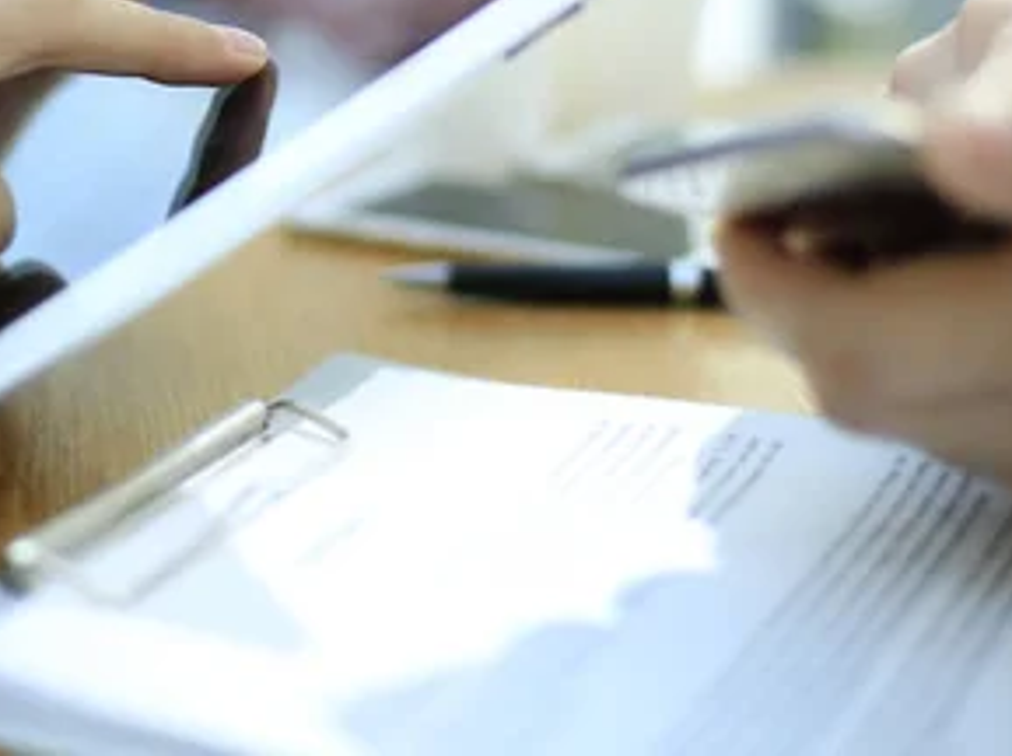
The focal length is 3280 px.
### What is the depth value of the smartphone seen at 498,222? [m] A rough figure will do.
Approximately 0.89 m

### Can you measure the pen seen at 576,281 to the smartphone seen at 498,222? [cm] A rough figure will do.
Approximately 7 cm

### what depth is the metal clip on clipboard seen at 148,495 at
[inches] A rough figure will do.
Approximately 26 in

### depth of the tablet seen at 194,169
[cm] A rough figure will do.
Approximately 72 cm

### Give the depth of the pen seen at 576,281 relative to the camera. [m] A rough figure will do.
Approximately 0.82 m

